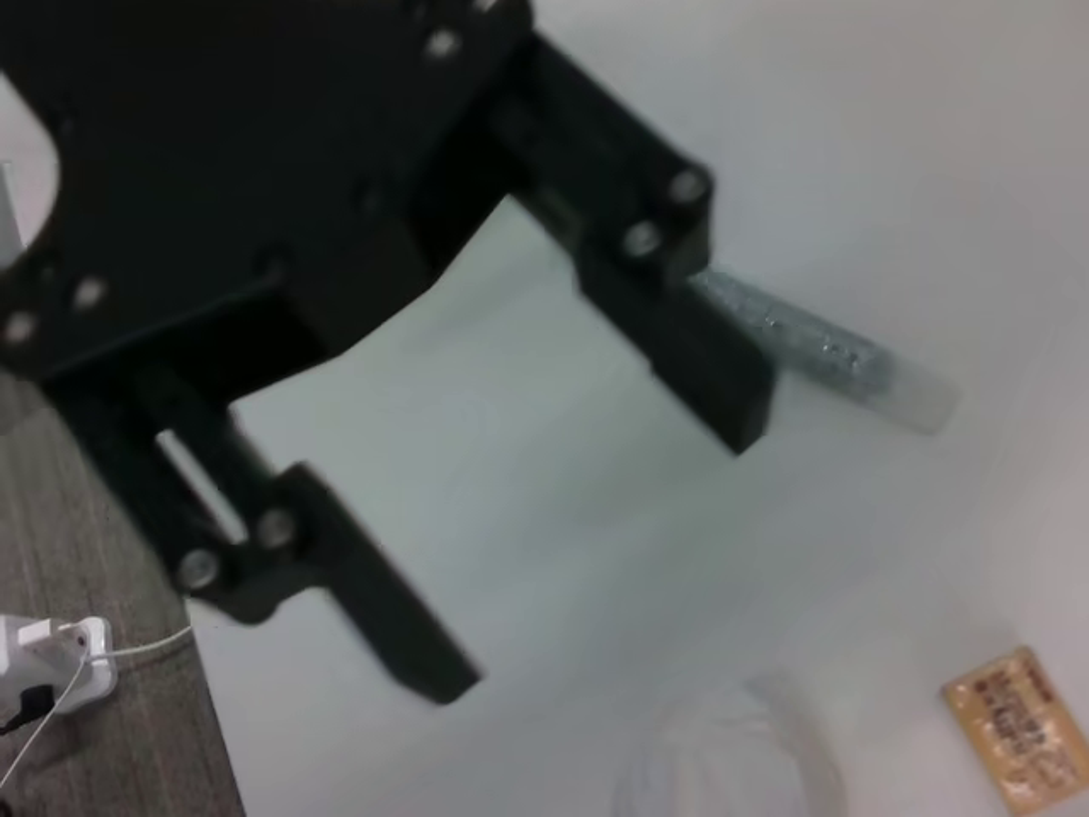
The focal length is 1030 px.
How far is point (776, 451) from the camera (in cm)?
28.1
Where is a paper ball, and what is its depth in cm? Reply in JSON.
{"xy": [732, 756], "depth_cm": 25.9}
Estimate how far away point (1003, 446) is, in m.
0.262
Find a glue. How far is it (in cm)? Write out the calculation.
Pixel: (817, 349)
Edges: (806, 377), (833, 323)
Size in the image = √((833 − 806)² + (377 − 323)²) = 60 px
Physical size ≈ 1.6 cm
Depth = focal length × physical size ÷ size in the image = 1030 × 1.6 ÷ 60 = 27.5 cm
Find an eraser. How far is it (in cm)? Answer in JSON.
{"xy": [1020, 731], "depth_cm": 23.1}
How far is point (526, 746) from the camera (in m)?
0.277
